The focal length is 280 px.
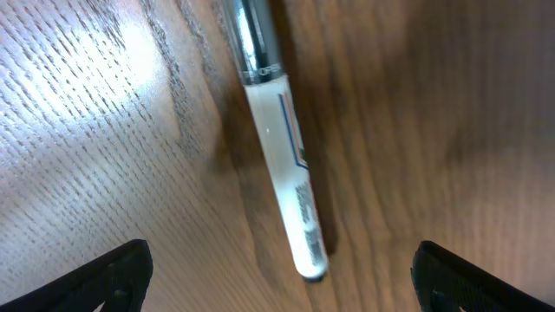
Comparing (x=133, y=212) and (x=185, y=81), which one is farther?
(x=133, y=212)

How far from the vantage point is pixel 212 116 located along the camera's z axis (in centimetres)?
11.0

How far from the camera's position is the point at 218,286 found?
155 millimetres

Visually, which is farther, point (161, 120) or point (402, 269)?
point (402, 269)

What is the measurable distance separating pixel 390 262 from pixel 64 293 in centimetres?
14.6

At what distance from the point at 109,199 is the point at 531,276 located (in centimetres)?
23.7

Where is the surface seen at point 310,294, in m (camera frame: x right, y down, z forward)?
(0.018, 0.080, 0.163)

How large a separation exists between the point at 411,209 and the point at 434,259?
0.193 ft

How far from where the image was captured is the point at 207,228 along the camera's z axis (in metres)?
0.135

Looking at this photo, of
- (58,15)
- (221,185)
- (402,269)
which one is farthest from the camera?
(402,269)

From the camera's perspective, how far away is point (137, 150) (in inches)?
4.52

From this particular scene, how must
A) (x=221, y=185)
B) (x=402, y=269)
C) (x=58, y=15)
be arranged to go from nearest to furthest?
(x=58, y=15) < (x=221, y=185) < (x=402, y=269)

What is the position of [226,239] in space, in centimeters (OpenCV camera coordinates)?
(-2.6, 4.1, 13.9)

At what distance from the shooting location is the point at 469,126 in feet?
0.391

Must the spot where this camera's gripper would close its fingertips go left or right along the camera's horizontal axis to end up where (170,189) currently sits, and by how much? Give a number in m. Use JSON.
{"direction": "left", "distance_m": 0.047}

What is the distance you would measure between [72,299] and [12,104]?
0.276ft

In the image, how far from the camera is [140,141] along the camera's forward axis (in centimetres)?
11.3

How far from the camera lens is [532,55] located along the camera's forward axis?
0.107 m

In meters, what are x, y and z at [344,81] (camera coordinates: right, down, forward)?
(0.025, -0.028, 0.107)

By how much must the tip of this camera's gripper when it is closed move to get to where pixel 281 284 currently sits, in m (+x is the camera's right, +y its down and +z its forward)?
(0.002, 0.038, 0.062)

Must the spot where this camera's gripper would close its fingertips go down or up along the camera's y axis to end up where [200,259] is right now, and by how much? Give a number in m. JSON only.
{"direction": "down", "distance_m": 0.020}

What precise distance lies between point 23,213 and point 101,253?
0.037 meters

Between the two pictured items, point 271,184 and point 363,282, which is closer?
point 271,184

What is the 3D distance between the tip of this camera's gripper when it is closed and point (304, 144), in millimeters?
46

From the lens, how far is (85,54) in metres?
0.097

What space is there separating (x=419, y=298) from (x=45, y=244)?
0.164 metres

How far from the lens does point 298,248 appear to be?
0.127m
